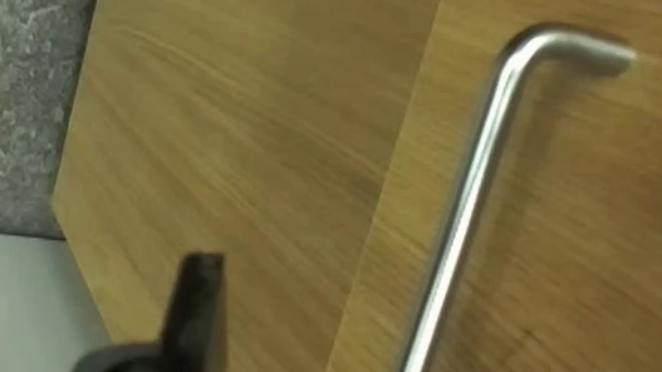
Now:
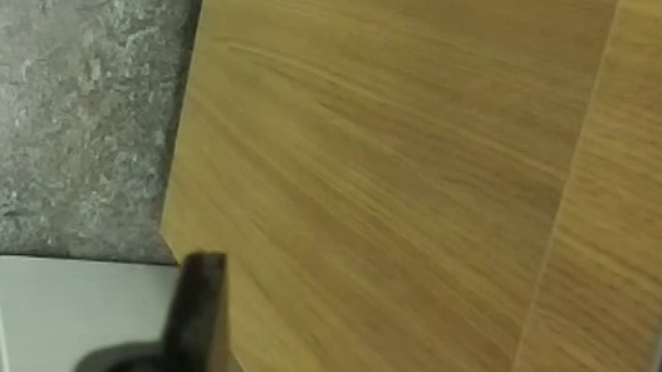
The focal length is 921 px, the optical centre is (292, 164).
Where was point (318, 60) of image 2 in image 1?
[191, 47]
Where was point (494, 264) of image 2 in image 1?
[315, 243]
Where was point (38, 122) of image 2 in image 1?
out of view
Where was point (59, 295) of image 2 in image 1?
out of view
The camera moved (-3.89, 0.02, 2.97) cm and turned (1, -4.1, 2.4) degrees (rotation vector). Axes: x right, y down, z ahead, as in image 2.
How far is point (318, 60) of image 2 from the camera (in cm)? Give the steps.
Same point in image 1: (191, 47)
Lens distortion: small
Corrected for the turn = (191, 47) rotated by (-1, 4.1, -2.4) degrees = (253, 67)
Disparity in x = 253 - 318 = -65 px
Pixels from centre = 253 - 292 = -39 px
Depth = (focal length × move right - pixels from centre × move ahead) / disparity = (921 × (-3.89) - (-39) × 2.97) / (-65) = (-3582.69 - (-115.83)) / (-65) = -3466.86 / (-65) = 53.3 cm
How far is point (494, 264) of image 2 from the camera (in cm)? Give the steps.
Same point in image 1: (315, 243)
Lens distortion: small
Corrected for the turn = (315, 243) rotated by (-1, 4.1, -2.4) degrees = (385, 257)
Disparity in x = 385 - 494 = -109 px
Pixels from centre = 385 - 292 = 93 px
Depth = (focal length × move right - pixels from centre × move ahead) / disparity = (921 × (-3.89) - 93 × 2.97) / (-109) = (-3582.69 - 276.21) / (-109) = -3858.9 / (-109) = 35.4 cm
